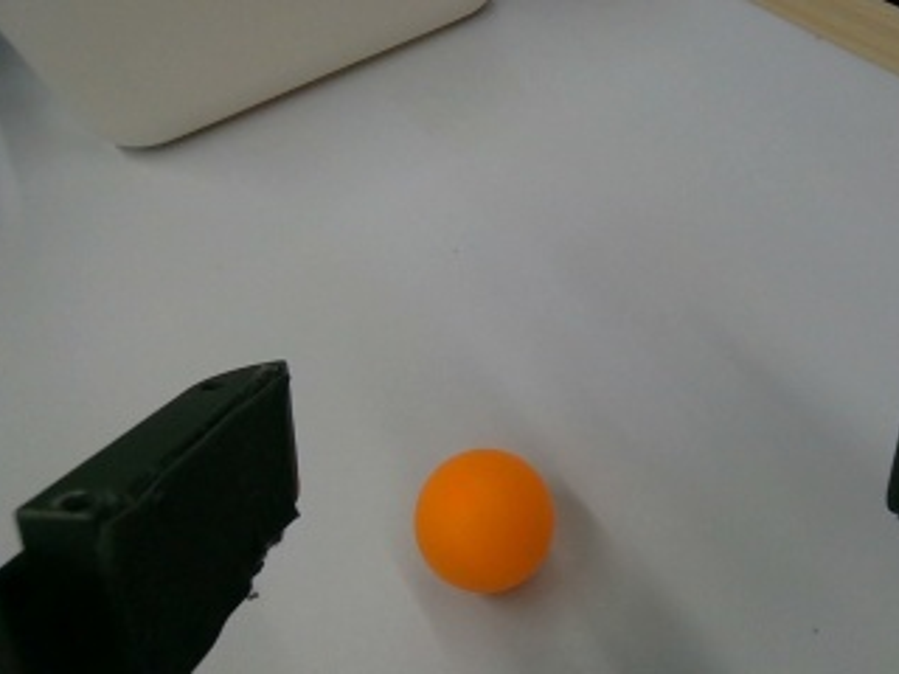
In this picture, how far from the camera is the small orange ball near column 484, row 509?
166 mm
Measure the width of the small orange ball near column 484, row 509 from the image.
38 mm
